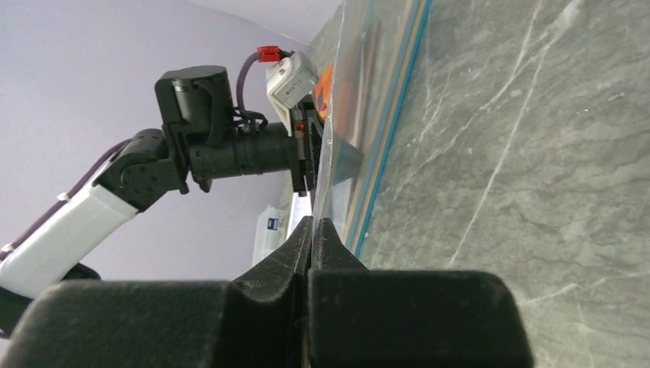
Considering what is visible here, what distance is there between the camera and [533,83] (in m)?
0.228

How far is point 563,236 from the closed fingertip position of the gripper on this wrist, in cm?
14.6

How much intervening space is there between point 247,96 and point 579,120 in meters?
0.807

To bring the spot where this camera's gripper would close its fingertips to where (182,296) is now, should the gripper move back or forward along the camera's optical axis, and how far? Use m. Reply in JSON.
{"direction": "back", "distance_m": 0.116}

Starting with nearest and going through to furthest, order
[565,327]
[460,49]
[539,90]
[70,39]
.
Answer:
[565,327] < [539,90] < [460,49] < [70,39]

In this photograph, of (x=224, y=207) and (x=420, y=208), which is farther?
(x=224, y=207)

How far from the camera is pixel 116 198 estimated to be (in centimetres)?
35.1

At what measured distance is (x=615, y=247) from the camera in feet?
0.544

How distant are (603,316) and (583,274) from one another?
0.021 metres

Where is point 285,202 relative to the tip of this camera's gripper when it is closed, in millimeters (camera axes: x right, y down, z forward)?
(-109, 32, 688)

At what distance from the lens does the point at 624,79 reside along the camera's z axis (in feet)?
0.578

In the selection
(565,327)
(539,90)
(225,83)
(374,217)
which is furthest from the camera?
(374,217)

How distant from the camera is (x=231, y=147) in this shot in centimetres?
35.8

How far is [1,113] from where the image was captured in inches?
27.55

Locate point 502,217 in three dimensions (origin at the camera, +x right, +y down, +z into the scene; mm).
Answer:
(120, 24, 231)

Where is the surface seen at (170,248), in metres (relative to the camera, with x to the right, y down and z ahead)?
(-0.394, 0.161, 0.813)

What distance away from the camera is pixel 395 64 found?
405 mm

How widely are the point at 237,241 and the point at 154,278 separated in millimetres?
211

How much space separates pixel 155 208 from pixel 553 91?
2.712 ft

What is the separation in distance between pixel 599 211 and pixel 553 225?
0.086 ft

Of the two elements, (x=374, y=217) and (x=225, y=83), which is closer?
(x=225, y=83)

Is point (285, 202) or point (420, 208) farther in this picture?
point (285, 202)

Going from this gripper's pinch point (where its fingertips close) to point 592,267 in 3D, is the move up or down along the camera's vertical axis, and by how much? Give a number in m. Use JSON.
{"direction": "down", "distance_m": 0.026}

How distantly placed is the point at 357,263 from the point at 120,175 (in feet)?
1.090

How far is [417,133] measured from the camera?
34.8cm

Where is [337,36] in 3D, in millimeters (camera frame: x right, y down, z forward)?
(14, -300, 680)

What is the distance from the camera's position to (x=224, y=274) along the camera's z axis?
0.861 metres
